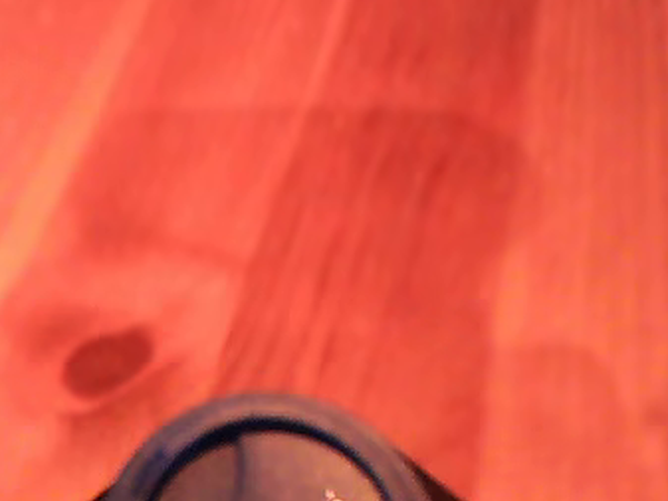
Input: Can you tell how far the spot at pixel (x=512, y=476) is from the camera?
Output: 15.7 centimetres.
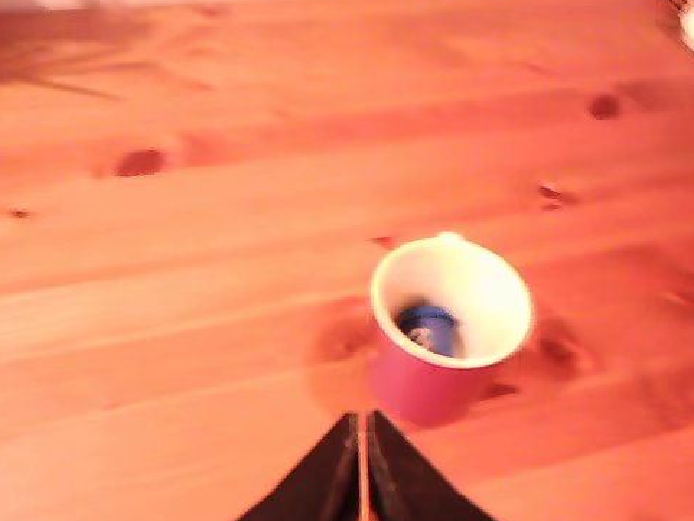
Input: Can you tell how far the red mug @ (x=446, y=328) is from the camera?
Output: 38.5 centimetres.
